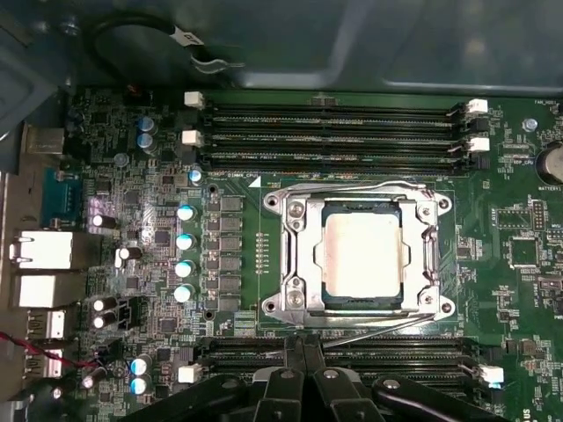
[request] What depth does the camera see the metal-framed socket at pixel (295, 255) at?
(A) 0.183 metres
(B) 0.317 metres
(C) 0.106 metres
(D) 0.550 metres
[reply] (A) 0.183 metres
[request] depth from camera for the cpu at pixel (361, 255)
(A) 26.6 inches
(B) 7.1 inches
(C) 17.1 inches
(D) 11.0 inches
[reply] (B) 7.1 inches
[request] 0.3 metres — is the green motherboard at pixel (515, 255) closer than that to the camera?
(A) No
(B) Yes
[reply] (B) Yes
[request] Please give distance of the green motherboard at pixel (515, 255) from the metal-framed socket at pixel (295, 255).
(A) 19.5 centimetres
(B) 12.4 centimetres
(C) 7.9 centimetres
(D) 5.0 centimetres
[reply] (B) 12.4 centimetres
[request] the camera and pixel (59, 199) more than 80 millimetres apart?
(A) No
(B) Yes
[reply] (B) Yes
